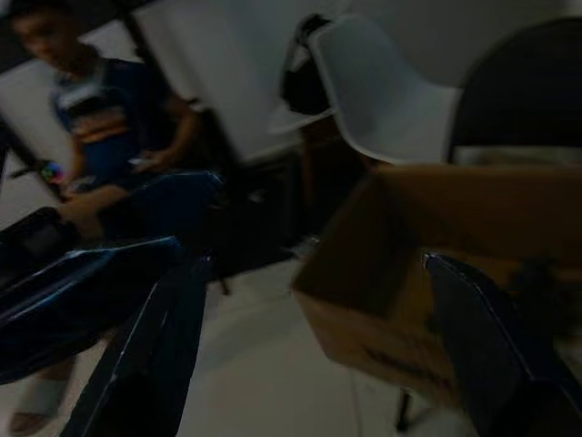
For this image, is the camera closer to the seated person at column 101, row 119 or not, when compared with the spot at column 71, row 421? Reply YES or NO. NO
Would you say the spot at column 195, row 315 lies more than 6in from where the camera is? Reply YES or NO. NO
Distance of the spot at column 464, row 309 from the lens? Its depth is about 0.089m.
